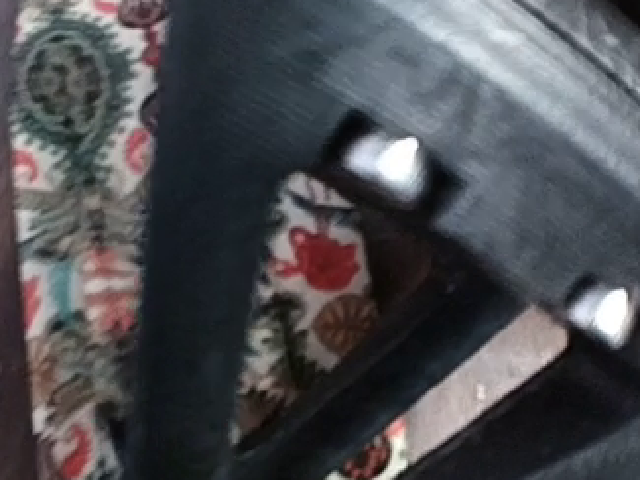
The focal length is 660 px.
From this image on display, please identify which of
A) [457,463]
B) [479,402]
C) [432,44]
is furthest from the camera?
[479,402]

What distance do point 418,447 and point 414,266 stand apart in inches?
1.46

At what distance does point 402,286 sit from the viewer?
0.442ft

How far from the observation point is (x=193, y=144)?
44 millimetres

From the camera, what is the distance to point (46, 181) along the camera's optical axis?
0.433 ft

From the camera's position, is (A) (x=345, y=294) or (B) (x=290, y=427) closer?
(B) (x=290, y=427)

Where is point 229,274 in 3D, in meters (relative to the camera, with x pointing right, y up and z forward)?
(-0.007, -0.003, 0.048)

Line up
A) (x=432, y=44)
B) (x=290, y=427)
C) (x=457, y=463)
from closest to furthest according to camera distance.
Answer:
1. (x=432, y=44)
2. (x=457, y=463)
3. (x=290, y=427)

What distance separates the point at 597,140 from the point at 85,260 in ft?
0.347

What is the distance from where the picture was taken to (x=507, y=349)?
13.6cm

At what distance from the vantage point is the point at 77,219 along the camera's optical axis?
12.9 cm

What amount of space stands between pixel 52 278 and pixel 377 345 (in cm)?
6.6

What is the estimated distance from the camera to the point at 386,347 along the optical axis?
0.333 ft

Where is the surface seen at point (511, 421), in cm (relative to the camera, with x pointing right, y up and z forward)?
(2.0, -1.8, 6.3)

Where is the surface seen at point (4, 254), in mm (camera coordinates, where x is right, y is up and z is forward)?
(-68, -2, 133)

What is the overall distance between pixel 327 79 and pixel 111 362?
9.0 centimetres

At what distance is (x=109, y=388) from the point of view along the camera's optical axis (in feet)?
0.374

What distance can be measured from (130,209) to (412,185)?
9.4 cm

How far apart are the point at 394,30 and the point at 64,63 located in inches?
4.67

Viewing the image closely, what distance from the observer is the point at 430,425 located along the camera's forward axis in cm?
12.5

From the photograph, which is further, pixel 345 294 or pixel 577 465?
pixel 345 294

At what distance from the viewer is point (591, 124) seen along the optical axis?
0.042 m

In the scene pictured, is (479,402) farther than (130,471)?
Yes
